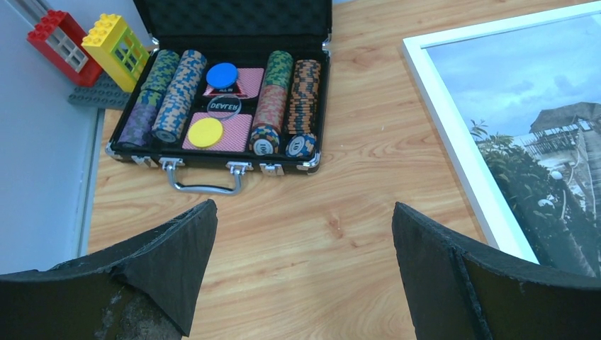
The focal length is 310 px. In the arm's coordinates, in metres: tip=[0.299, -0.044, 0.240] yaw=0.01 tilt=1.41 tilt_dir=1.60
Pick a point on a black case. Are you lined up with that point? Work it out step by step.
Black case: pixel (234, 30)
Going straight down, the gripper lands at: (328, 288)
Offset right in the image ≈ -0.132 m
Offset up in the image ≈ 0.378 m
Image right, in the arm's axes = (cos(yaw), sin(yaw)) = (cos(0.01), sin(0.01)) = (1.000, 0.010)
Image up, in the arm's axes = (-sin(yaw), cos(yaw)) = (-0.010, 1.000)
Move = offset right × image right + offset up × image up = -0.132 × (1.000, 0.010) + 0.378 × (-0.010, 1.000) = (-0.136, 0.377) m
Goal = tip + move = (0.299, -0.044) + (-0.136, 0.377) = (0.163, 0.333) m
Distance to move = √((-0.136)² + 0.377²) = 0.401 m
Lined up (within 0.02 m)? 0.401 ≥ 0.02, so no
